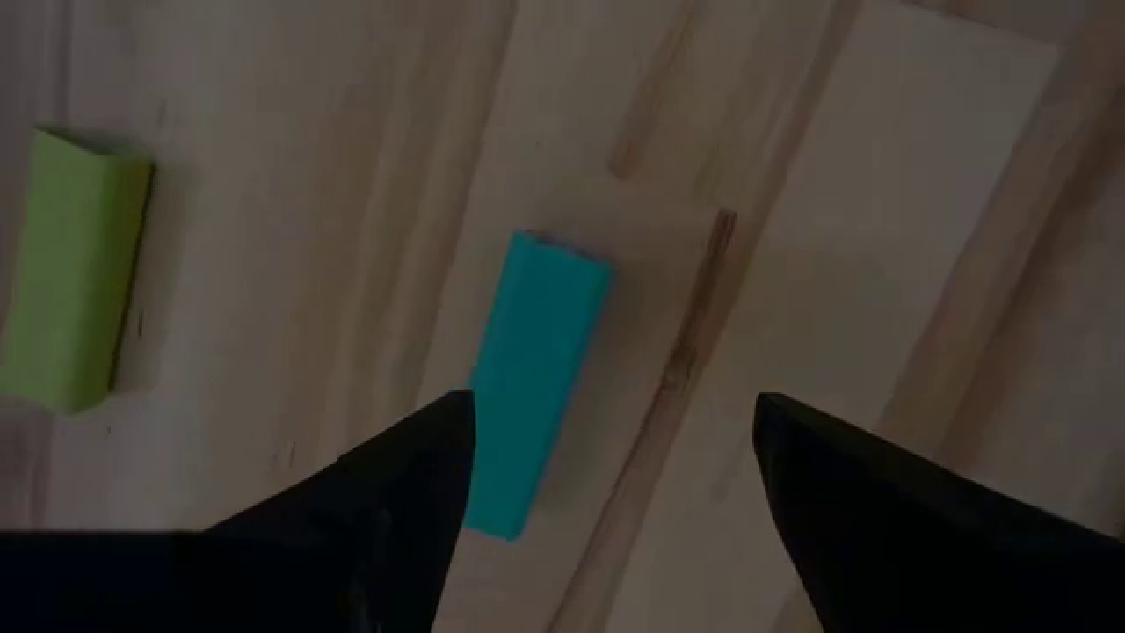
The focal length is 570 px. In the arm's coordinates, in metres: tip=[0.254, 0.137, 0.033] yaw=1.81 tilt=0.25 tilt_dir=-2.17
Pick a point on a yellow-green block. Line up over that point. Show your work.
Yellow-green block: pixel (71, 268)
Going straight down, the gripper lands at: (631, 375)
Error right in the picture ~ -0.144 m
Error up in the picture ~ 0.027 m
Picture right, in the arm's axes = (cos(yaw), sin(yaw)) = (cos(1.81), sin(1.81)) = (-0.237, 0.972)
Picture up, in the arm's axes = (-sin(yaw), cos(yaw)) = (-0.972, -0.237)
Move = error right * picture right + error up * picture up = -0.144 * (-0.237, 0.972) + 0.027 * (-0.972, -0.237) = (0.008, -0.146) m
New position = tip + move = (0.254, 0.137) + (0.008, -0.146) = (0.262, -0.009) m
Length of the move = sqrt(0.008**2 + (-0.146)**2) = 0.146 m
Lined up before the move (within 0.02 m)? 0.146 >= 0.02, so no
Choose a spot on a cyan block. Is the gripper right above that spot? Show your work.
Cyan block: pixel (535, 375)
Going straight down, the gripper lands at: (631, 375)
Error right in the picture ~ -0.021 m
Error up in the picture ~ 0.002 m
Picture right, in the arm's axes = (cos(yaw), sin(yaw)) = (cos(1.81), sin(1.81)) = (-0.237, 0.972)
Picture up, in the arm's axes = (-sin(yaw), cos(yaw)) = (-0.972, -0.237)
Move = error right * picture right + error up * picture up = -0.021 * (-0.237, 0.972) + 0.002 * (-0.972, -0.237) = (0.003, -0.021) m
New position = tip + move = (0.254, 0.137) + (0.003, -0.021) = (0.257, 0.116) m
Length of the move = sqrt(0.003**2 + (-0.021)**2) = 0.021 m
Lined up (within 0.02 m)? 0.021 >= 0.02, so no
